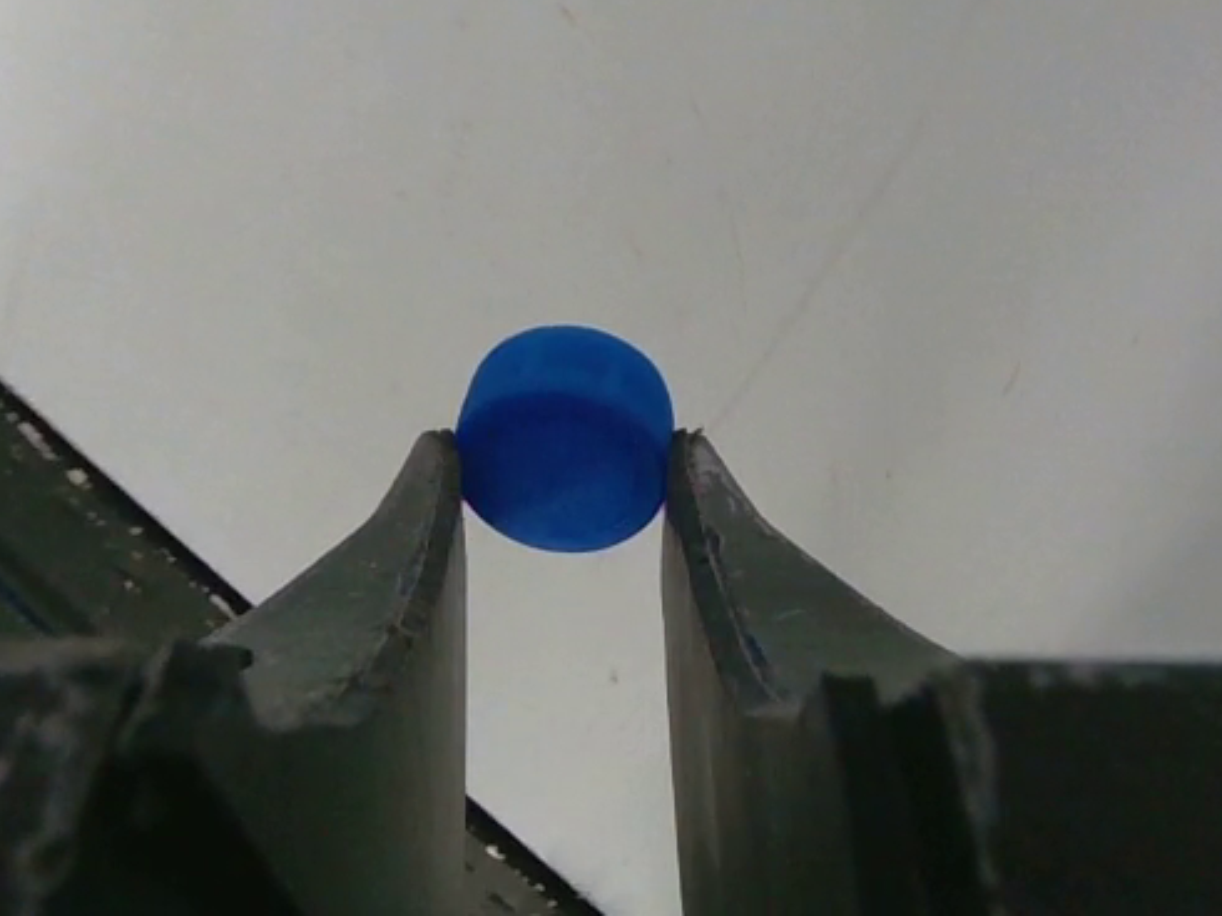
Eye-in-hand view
Could you work out the distance between the tabletop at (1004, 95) and the cap at (568, 439)? 0.254 metres
The cap width? 0.027 metres
Which lies at a shorter distance from the camera: the cap or the tabletop? the cap
